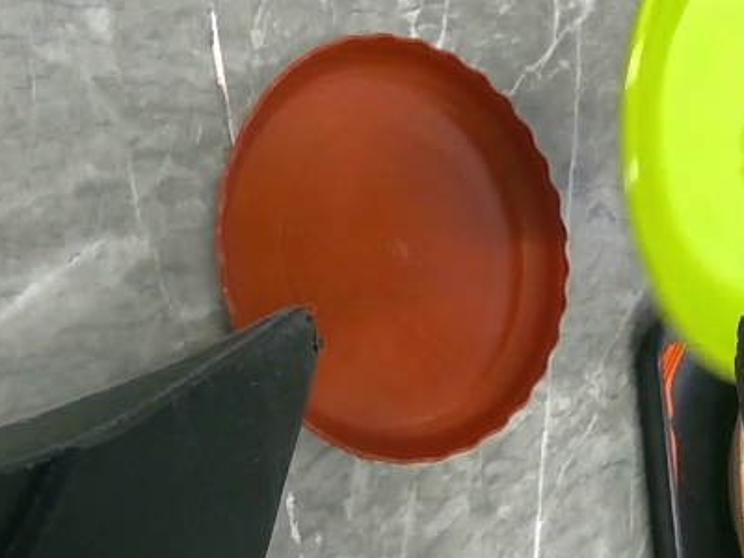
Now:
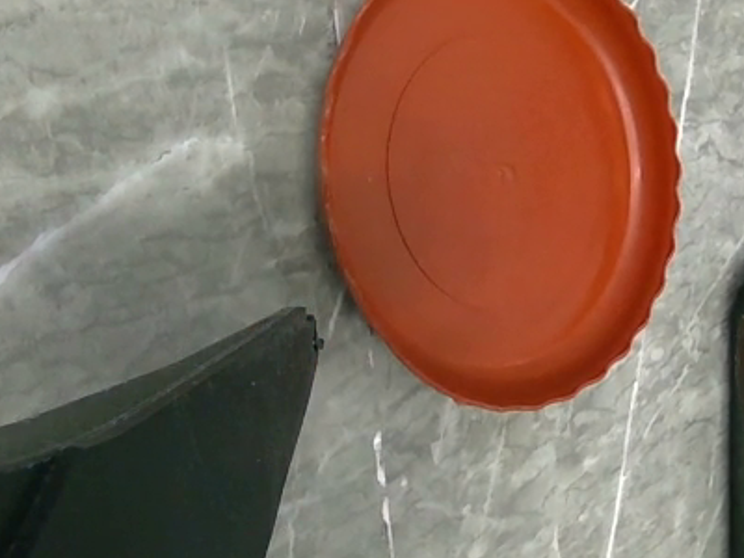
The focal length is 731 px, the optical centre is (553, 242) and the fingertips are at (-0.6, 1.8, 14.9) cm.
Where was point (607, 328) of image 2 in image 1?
[508, 380]
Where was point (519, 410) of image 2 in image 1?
[428, 462]
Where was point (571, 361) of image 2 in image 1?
[478, 413]
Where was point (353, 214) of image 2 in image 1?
[253, 296]
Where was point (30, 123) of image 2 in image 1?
out of view
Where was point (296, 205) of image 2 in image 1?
[201, 292]
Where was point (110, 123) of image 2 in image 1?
[24, 233]
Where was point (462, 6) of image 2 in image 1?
[347, 106]
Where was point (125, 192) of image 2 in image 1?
[39, 292]
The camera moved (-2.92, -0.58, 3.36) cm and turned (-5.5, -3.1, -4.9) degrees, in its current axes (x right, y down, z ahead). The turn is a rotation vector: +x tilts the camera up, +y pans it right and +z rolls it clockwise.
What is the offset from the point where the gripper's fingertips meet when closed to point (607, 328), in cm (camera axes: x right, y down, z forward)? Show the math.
Match in image 1: (508, 380)
Lens distortion: small
With the camera's turn undone = (508, 380) rotated by (5.5, 3.1, 4.9) degrees = (539, 306)
Disparity in x = 539 - 607 = -68 px
Pixels from centre = 539 - 553 = -14 px
Depth = (focal length × move right - pixels from centre × move ahead) / disparity = (731 × (-2.92) - (-14) × 3.36) / (-68) = (-2134.52 - (-47.04)) / (-68) = -2087.48 / (-68) = 30.7 cm
Right of the camera = (x - centre x) × depth / focal length = (607 - 553) × 30.7 / 731 = 2.3 cm
Down from the camera = (y - centre y) × depth / focal length = (328 - 242) × 30.7 / 731 = 3.6 cm
From the fingertips = (right, down, depth) - fingertips = (2.3, 3.6, 30.7) - (-0.6, 1.8, 14.9) = (2.9, 1.8, 15.8) cm
Between the fingers? no
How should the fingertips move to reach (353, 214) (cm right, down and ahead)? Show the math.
Match in image 1: (253, 296)
Lens distortion: small
With the camera's turn undone = (253, 296) rotated by (5.5, 3.1, 4.9) degrees = (298, 202)
Disparity in x = 298 - 353 = -55 px
Pixels from centre = 298 - 553 = -255 px
Depth = (focal length × move right - pixels from centre × move ahead) / disparity = (731 × (-2.92) - (-255) × 3.36) / (-55) = (-2134.52 - (-856.8)) / (-55) = -1277.72 / (-55) = 23.2 cm
Right of the camera = (x - centre x) × depth / focal length = (353 - 553) × 23.2 / 731 = -6.3 cm
Down from the camera = (y - centre y) × depth / focal length = (214 - 242) × 23.2 / 731 = -0.9 cm
From the fingertips = (right, down, depth) - fingertips = (-6.3, -0.9, 23.2) - (-0.6, 1.8, 14.9) = (-5.7, -2.7, 8.3) cm
Between the fingers? no
